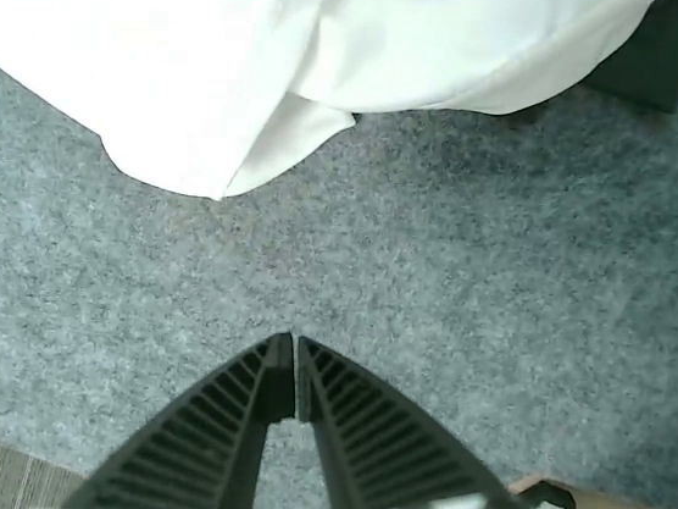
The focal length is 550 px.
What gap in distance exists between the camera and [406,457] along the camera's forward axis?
91mm

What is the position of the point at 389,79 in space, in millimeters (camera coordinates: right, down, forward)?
(14, -50, 158)

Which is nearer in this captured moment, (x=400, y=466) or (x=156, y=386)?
(x=400, y=466)

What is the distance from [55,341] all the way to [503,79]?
0.20 meters

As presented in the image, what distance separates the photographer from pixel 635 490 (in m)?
0.23

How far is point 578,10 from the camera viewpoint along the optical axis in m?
0.16

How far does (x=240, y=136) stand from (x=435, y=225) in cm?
8.6

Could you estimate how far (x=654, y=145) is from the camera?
19.3 centimetres

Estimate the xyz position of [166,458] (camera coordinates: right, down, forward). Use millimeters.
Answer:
(-29, 34, 91)

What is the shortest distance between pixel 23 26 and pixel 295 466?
189mm

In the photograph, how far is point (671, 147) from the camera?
193 millimetres

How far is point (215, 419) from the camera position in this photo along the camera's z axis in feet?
0.33

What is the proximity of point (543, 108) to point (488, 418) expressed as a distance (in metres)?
0.12

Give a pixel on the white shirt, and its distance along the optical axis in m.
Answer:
(240, 72), 0.141 m

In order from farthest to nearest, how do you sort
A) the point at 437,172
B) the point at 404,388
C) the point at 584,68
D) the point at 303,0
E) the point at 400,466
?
the point at 404,388 → the point at 437,172 → the point at 584,68 → the point at 303,0 → the point at 400,466

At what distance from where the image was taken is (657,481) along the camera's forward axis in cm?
22.4

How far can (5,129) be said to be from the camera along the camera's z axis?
209mm

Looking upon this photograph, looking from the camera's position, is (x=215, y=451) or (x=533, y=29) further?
(x=533, y=29)
